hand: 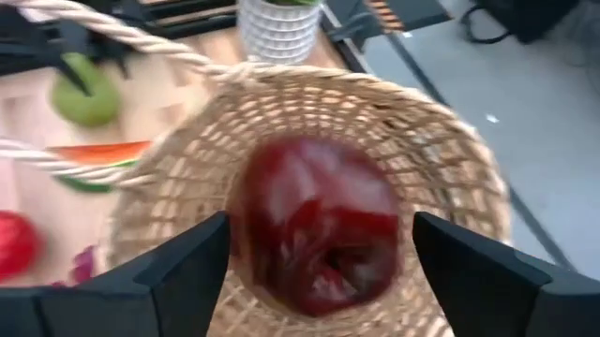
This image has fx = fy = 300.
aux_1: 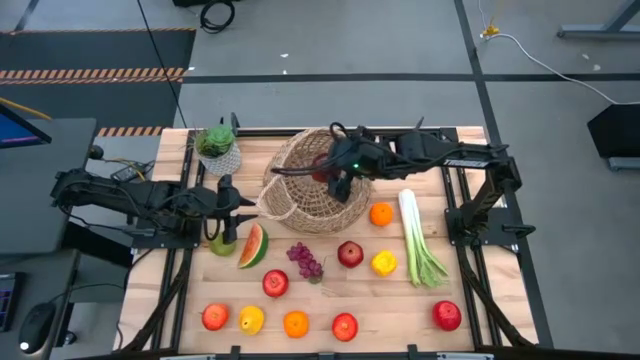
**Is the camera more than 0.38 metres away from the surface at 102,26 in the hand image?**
No.

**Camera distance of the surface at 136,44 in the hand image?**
0.19 metres, roughly.

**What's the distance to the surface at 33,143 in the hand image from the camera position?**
That's 0.42 metres.

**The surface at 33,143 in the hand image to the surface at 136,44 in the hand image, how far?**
About 0.36 metres.

